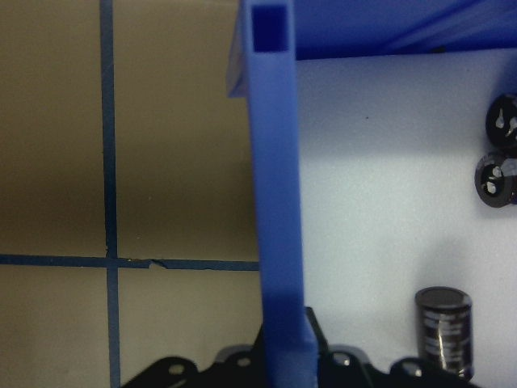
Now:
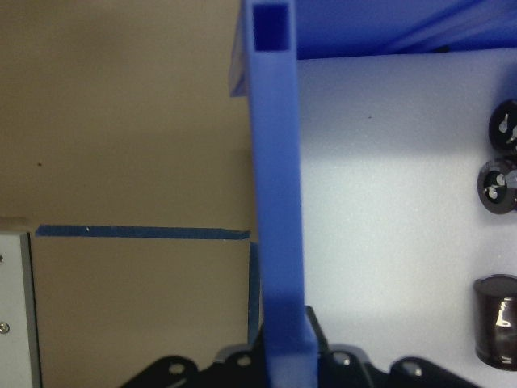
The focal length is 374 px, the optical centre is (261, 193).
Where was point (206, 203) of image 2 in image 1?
out of view
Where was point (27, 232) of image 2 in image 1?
out of view
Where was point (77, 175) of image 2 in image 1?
out of view
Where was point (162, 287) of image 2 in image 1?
[4, 44]
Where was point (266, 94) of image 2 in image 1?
moved
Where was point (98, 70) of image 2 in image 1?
out of view
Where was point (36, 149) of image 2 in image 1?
out of view
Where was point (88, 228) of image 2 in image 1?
out of view
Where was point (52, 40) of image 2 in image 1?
out of view
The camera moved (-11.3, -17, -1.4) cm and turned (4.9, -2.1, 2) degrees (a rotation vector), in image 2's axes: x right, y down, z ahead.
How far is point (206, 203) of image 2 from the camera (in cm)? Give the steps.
Same point in image 1: out of view, so can't triangulate
Depth ~ 32.1 cm
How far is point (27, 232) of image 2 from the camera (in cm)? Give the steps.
Same point in image 1: out of view, so can't triangulate
Depth ~ 31.3 cm
